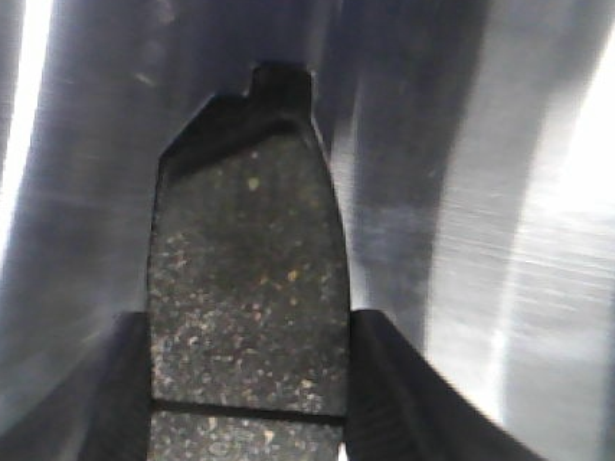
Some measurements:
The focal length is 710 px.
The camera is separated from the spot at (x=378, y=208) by 160 millimetres.
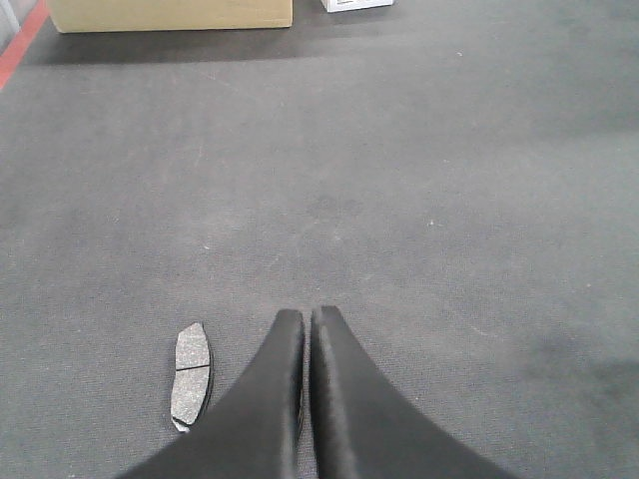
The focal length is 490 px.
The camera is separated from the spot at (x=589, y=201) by 623 millimetres.
